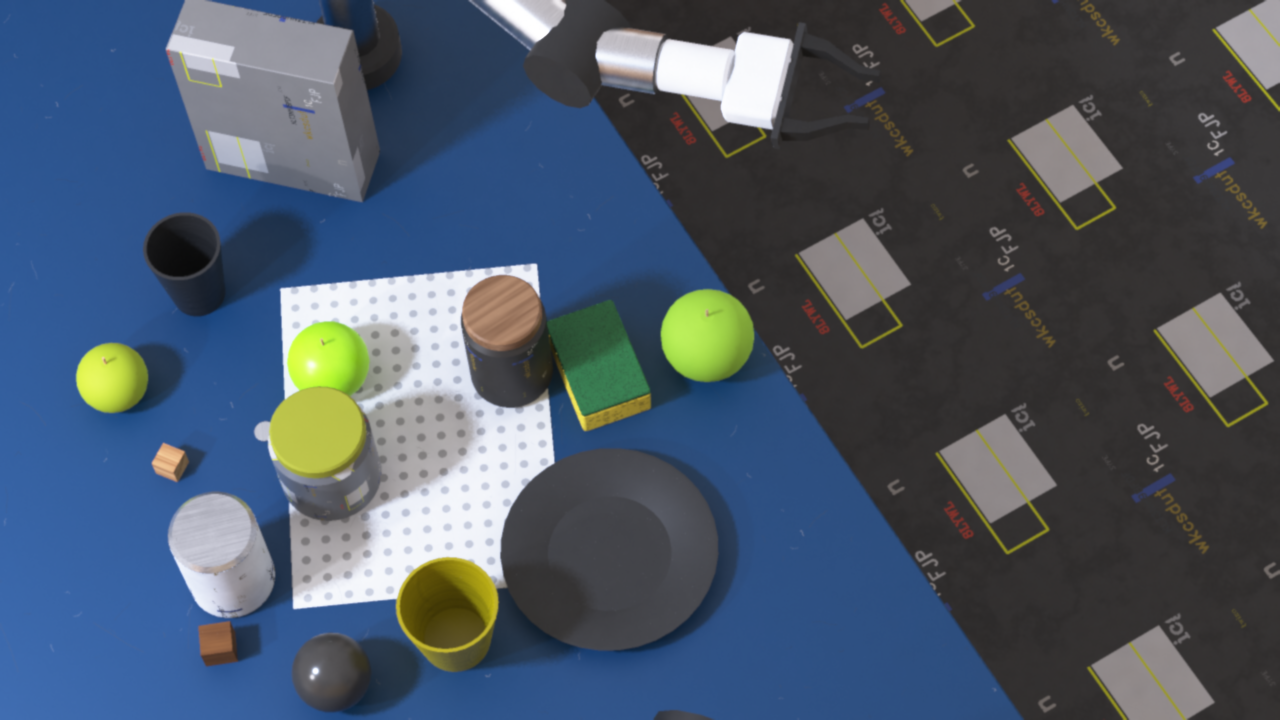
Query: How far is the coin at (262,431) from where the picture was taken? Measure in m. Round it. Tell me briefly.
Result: Looking through the camera, the coin at (262,431) is about 2.4m away.
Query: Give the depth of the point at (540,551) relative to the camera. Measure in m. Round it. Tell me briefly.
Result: The depth of the point at (540,551) is 2.4m.
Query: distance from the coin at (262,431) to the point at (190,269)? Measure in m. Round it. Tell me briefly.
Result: Going straight from the coin at (262,431) to the point at (190,269) covers 0.2m.
